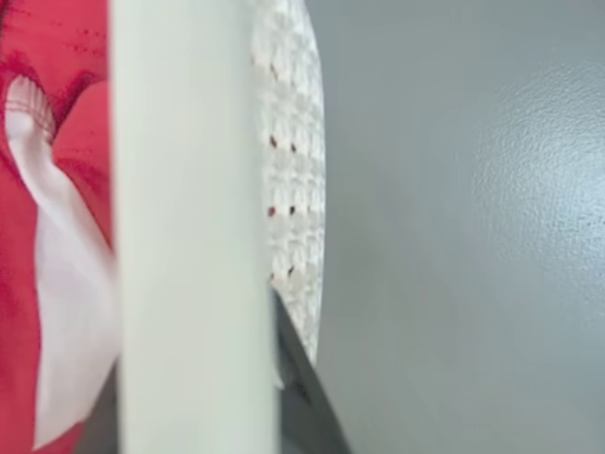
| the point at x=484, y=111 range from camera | 19.1 cm |
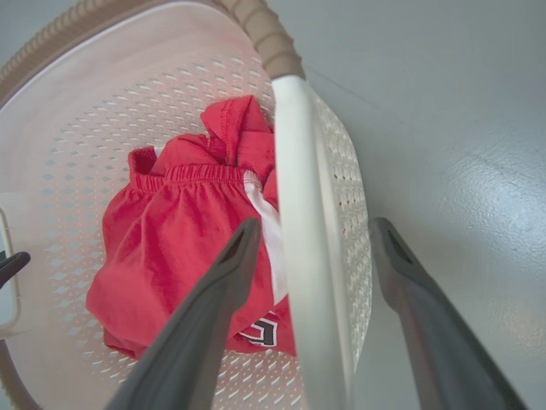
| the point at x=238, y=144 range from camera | 19.1 cm |
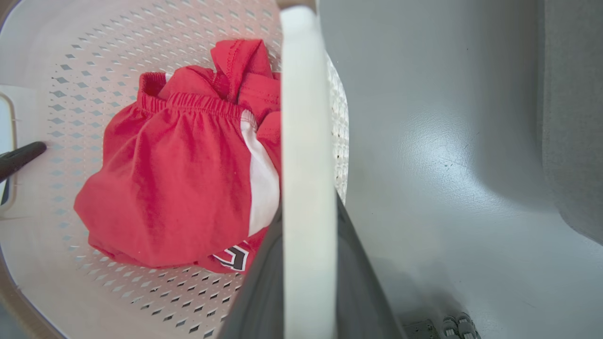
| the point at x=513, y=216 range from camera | 16.2 cm |
